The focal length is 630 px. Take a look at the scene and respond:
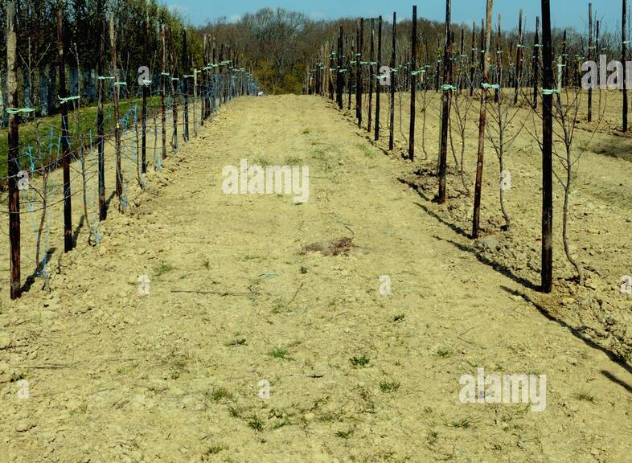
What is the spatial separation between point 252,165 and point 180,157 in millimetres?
2588

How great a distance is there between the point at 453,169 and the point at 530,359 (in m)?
10.2

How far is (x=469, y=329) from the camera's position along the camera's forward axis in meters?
7.94

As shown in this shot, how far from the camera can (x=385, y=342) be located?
7.62 m

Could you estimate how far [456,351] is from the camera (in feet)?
24.4

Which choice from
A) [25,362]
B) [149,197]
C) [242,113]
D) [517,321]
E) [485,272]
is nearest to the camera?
[25,362]

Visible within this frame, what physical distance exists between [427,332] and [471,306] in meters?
1.01

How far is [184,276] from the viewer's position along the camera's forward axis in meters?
9.59

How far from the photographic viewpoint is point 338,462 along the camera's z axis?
17.7 feet

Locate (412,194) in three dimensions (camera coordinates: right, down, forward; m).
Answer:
(2.18, -0.84, 14.52)

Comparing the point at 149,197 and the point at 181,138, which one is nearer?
the point at 149,197

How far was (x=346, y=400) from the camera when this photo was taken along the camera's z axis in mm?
6381

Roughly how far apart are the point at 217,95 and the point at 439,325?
2606cm

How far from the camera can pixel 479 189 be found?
11.3m

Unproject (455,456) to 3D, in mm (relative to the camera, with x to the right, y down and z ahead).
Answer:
(1184, 1929, 5557)

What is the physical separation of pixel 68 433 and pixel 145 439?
0.72m

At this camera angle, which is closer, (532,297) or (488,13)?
(532,297)

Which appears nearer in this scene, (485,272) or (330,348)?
(330,348)

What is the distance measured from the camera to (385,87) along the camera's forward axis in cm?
4368

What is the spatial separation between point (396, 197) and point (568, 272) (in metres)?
5.20

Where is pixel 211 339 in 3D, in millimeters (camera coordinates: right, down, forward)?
(-1280, 1311, 7601)

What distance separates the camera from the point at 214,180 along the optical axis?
16.0 m

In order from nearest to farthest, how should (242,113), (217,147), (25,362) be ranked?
(25,362) → (217,147) → (242,113)
